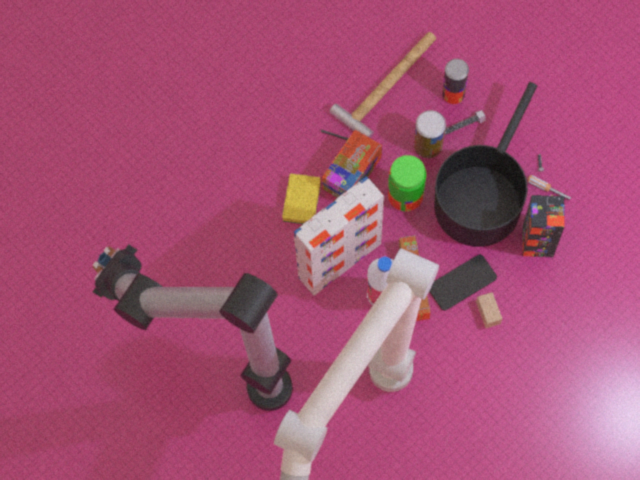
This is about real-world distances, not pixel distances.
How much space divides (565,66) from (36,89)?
1226 mm

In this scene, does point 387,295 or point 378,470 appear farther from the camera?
point 378,470

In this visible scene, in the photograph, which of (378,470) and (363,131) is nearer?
(378,470)

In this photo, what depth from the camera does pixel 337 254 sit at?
10.463 feet

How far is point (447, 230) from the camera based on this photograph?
10.926 ft

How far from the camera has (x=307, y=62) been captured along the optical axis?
351.2cm

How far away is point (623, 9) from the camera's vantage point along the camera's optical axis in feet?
11.625

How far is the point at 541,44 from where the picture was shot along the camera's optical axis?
3.516 metres

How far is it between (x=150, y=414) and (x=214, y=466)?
180 millimetres

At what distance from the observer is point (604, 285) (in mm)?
3308

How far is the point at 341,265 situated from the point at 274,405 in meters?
0.337

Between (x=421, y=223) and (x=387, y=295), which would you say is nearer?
(x=387, y=295)

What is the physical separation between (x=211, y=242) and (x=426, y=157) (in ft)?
1.710

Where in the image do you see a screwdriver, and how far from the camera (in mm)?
(545, 186), 3373 mm

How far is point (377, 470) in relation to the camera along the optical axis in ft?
10.421

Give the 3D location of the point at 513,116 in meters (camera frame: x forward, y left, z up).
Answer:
(3.314, -0.424, 0.271)

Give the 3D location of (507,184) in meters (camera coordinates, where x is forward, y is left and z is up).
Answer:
(3.391, -0.421, 0.125)

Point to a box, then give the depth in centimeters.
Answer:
(339, 235), 309.4 centimeters

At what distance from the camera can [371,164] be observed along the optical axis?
3.367 meters
